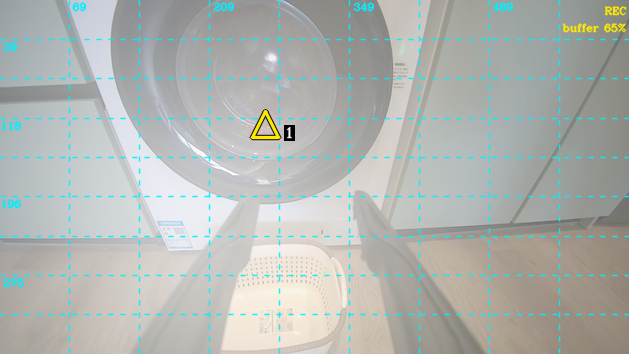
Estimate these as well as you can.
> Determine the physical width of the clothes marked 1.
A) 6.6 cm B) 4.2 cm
A
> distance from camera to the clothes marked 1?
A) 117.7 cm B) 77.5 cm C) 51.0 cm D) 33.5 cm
C
